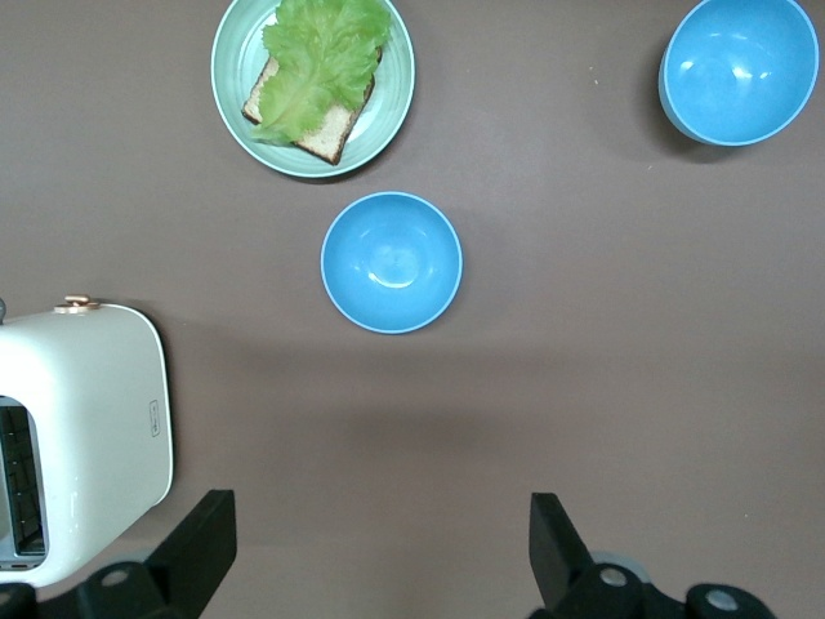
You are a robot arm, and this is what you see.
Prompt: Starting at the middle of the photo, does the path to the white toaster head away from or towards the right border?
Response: away from

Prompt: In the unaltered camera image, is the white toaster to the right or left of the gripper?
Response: left

